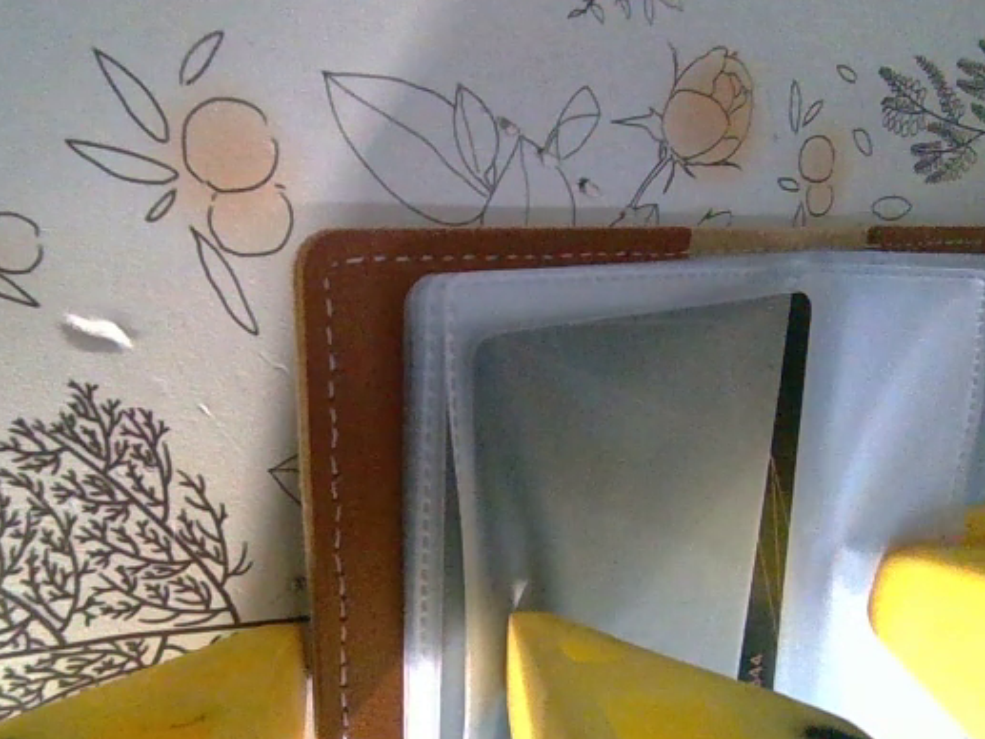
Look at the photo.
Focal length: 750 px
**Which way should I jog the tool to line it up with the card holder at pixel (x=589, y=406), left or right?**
Right

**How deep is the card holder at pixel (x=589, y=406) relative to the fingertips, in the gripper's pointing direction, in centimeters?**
1.4 centimeters

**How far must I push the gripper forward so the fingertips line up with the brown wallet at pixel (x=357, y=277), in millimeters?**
12 millimeters

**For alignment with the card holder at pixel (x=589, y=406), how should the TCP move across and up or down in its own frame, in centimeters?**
Right 2.3 centimeters / up 2.8 centimeters

